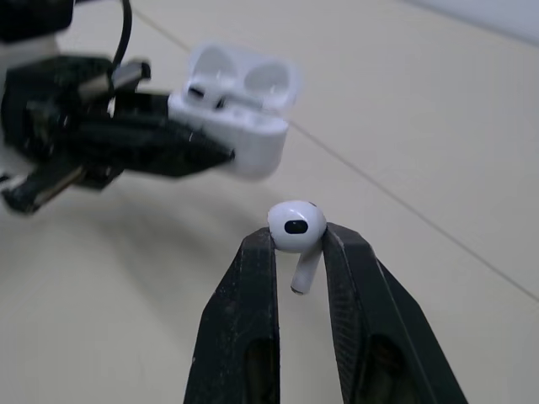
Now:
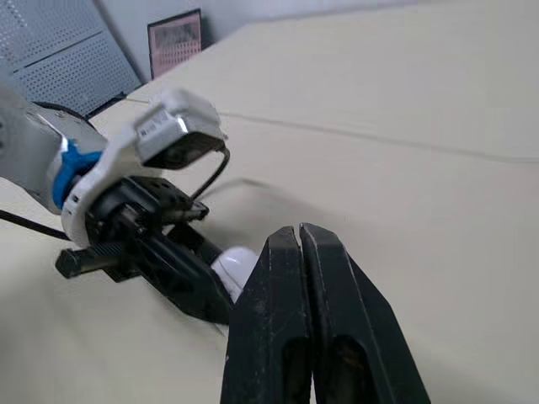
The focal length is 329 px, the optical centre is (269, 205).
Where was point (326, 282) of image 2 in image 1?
on the gripper
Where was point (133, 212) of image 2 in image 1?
moved
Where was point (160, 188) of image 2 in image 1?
moved
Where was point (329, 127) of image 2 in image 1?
[320, 146]
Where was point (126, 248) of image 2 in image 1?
moved
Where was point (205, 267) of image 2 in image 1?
moved
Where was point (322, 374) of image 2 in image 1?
on the gripper
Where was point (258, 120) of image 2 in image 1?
hidden
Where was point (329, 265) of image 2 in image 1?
on the gripper
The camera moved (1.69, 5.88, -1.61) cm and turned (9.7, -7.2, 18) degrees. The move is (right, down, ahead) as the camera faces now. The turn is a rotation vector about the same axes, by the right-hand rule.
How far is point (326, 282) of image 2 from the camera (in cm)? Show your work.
Same point in image 1: it moves with the camera, so can't triangulate
Estimated depth ≈ 6.8 cm
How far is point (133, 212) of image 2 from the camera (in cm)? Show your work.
Same point in image 1: it moved, so can't triangulate
Estimated depth ≈ 18.4 cm
